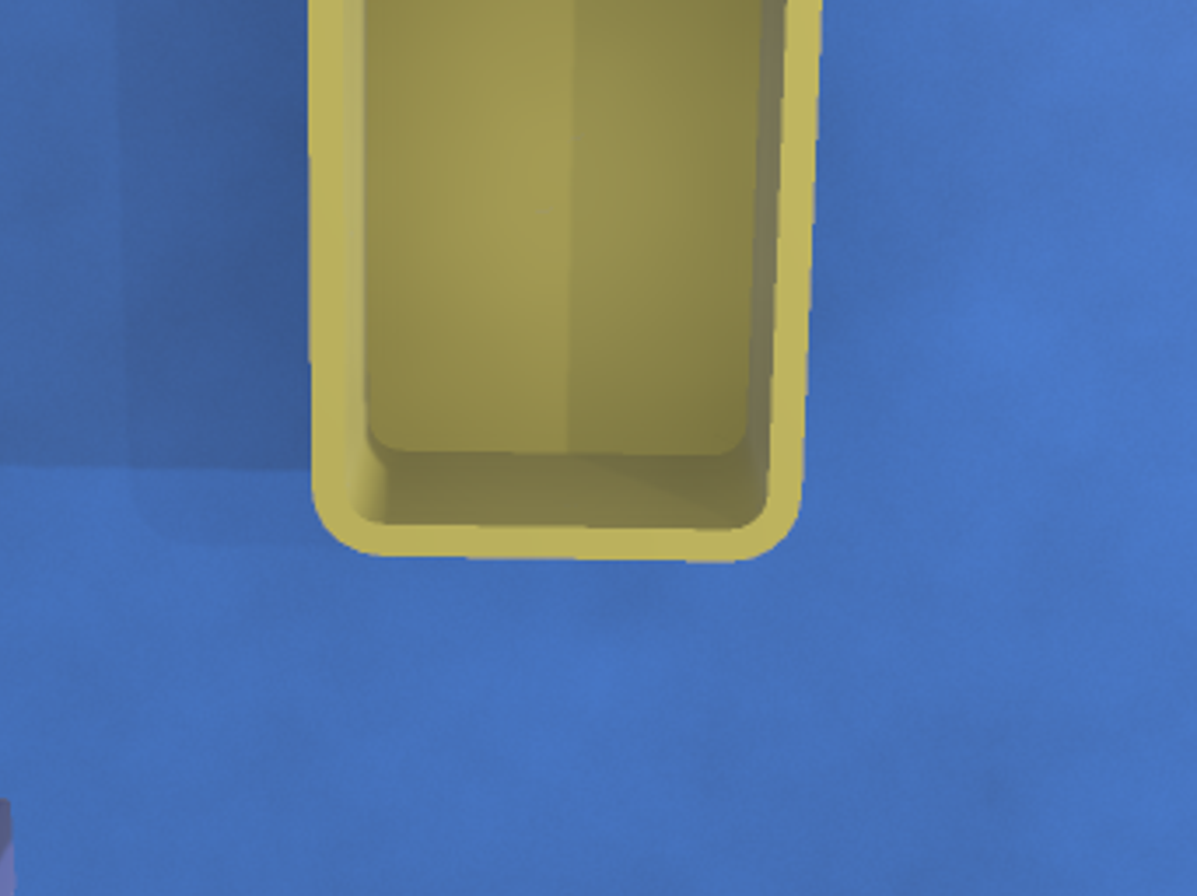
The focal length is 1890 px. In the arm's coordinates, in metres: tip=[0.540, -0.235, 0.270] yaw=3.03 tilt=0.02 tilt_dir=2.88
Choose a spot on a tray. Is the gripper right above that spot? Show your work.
Tray: at (561, 218)
Where the gripper would land: (580, 185)
Offset right in the picture ≈ -0.002 m
Offset up in the picture ≈ -0.005 m
Picture right, in the arm's axes = (cos(yaw), sin(yaw)) = (cos(3.03), sin(3.03)) = (-0.994, 0.111)
Picture up, in the arm's axes = (-sin(yaw), cos(yaw)) = (-0.111, -0.994)
Move = offset right × picture right + offset up × picture up = -0.002 × (-0.994, 0.111) + (-0.005) × (-0.111, -0.994) = (0.003, 0.005) m
Goal = tip + move = (0.540, -0.235) + (0.003, 0.005) = (0.543, -0.230) m
Distance to move = √(0.003² + 0.005²) = 0.006 m
Lined up (within 0.02 m)? 0.006 < 0.02, so yes
